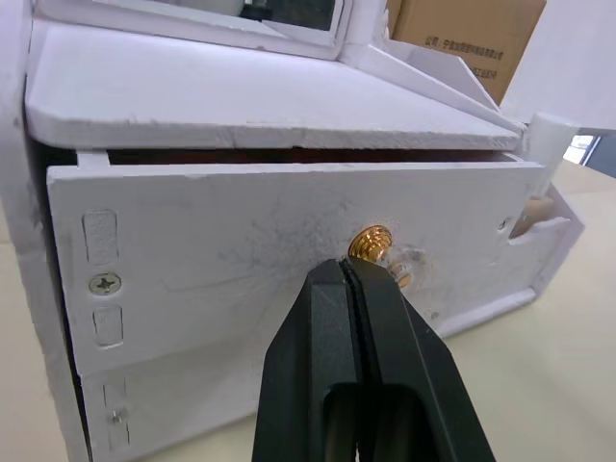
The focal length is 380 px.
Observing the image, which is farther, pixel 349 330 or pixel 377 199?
pixel 377 199

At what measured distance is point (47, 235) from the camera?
70 mm

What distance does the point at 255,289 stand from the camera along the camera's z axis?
9.4 centimetres

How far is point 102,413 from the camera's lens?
0.324 feet

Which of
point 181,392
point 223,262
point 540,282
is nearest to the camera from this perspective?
point 223,262

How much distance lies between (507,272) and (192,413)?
0.179 m

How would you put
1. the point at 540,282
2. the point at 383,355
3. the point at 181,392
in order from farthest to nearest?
the point at 540,282 > the point at 181,392 > the point at 383,355

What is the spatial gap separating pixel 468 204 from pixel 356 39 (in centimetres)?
13.9

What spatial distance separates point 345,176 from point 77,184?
0.053 m

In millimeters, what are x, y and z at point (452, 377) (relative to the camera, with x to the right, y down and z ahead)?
(25, 25, 63)

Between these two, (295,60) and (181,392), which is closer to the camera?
(181,392)

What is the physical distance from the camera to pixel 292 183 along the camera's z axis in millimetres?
81

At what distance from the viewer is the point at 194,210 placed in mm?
74

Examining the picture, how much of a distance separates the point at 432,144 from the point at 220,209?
0.209 ft

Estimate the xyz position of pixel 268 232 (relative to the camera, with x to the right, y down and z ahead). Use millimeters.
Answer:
(-8, 1, 85)

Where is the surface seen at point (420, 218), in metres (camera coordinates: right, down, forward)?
(0.034, -0.003, 0.112)

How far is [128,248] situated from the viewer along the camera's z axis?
0.072 m

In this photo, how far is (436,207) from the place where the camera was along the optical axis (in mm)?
113

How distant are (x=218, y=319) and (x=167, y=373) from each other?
22mm

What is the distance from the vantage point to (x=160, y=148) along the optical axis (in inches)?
2.82

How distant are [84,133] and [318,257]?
0.191ft

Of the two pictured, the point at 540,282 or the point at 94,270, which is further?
the point at 540,282

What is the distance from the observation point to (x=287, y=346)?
7.3 cm
